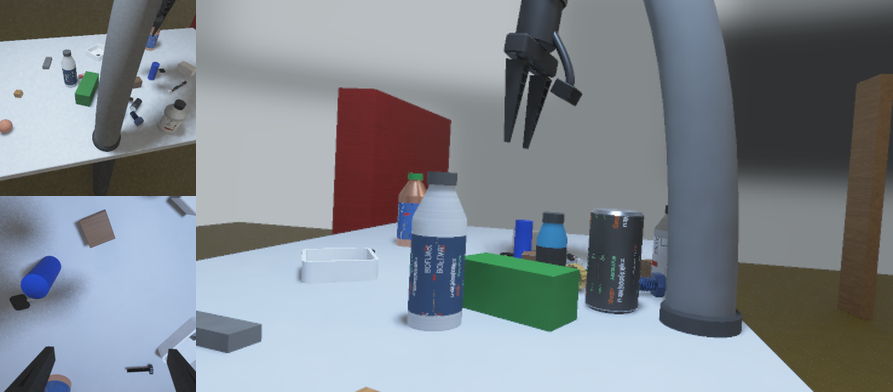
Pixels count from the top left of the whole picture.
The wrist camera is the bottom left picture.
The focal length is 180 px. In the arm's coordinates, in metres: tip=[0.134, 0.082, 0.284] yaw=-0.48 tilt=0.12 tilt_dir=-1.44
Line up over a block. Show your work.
Block: pixel (97, 228)
Where the gripper would land: (103, 253)
Gap right in the picture: about -0.009 m
Gap up in the picture: about 0.041 m
Picture right, in the arm's axes = (cos(yaw), sin(yaw)) = (cos(-0.48), sin(-0.48)) = (0.887, -0.462)
Picture up, in the arm's axes = (-sin(yaw), cos(yaw)) = (0.462, 0.887)
Move = gap right * picture right + gap up * picture up = -0.009 * (0.887, -0.462) + 0.041 * (0.462, 0.887) = (0.011, 0.041) m
New position = tip + move = (0.134, 0.082) + (0.011, 0.041) = (0.145, 0.123) m
Length of the move = sqrt(0.011^2 + 0.041^2) = 0.042 m
Lined up already (within 0.02 m)? 0.042 >= 0.02, so no
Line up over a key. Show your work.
Key: pixel (21, 301)
Where the gripper would land: (103, 253)
Gap right in the picture: about -0.139 m
Gap up in the picture: about -0.080 m
Picture right, in the arm's axes = (cos(yaw), sin(yaw)) = (cos(-0.48), sin(-0.48)) = (0.887, -0.462)
Picture up, in the arm's axes = (-sin(yaw), cos(yaw)) = (0.462, 0.887)
Move = gap right * picture right + gap up * picture up = -0.139 * (0.887, -0.462) + (-0.080) * (0.462, 0.887) = (-0.160, -0.007) m
New position = tip + move = (0.134, 0.082) + (-0.160, -0.007) = (-0.026, 0.075) m
Length of the move = sqrt((-0.160)^2 + (-0.007)^2) = 0.160 m
Lined up already (within 0.02 m)? 0.160 >= 0.02, so no
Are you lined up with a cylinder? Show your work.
Cylinder: pixel (41, 277)
Where the gripper would land: (103, 253)
Gap right in the picture: about -0.073 m
Gap up in the picture: about -0.007 m
Picture right, in the arm's axes = (cos(yaw), sin(yaw)) = (cos(-0.48), sin(-0.48)) = (0.887, -0.462)
Picture up, in the arm's axes = (-sin(yaw), cos(yaw)) = (0.462, 0.887)
Move = gap right * picture right + gap up * picture up = -0.073 * (0.887, -0.462) + (-0.007) * (0.462, 0.887) = (-0.068, 0.028) m
New position = tip + move = (0.134, 0.082) + (-0.068, 0.028) = (0.066, 0.110) m
Length of the move = sqrt((-0.068)^2 + 0.028^2) = 0.074 m
Lined up (within 0.02 m)? 0.074 >= 0.02, so no
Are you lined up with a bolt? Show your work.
Bolt: pixel (142, 369)
Where the gripper would land: (103, 253)
Gap right in the picture: about 0.080 m
Gap up in the picture: about -0.244 m
Picture right, in the arm's axes = (cos(yaw), sin(yaw)) = (cos(-0.48), sin(-0.48)) = (0.887, -0.462)
Picture up, in the arm's axes = (-sin(yaw), cos(yaw)) = (0.462, 0.887)
Move = gap right * picture right + gap up * picture up = 0.080 * (0.887, -0.462) + (-0.244) * (0.462, 0.887) = (-0.042, -0.253) m
New position = tip + move = (0.134, 0.082) + (-0.042, -0.253) = (0.092, -0.171) m
Length of the move = sqrt((-0.042)^2 + (-0.253)^2) = 0.256 m
Lined up (within 0.02 m)? 0.256 >= 0.02, so no
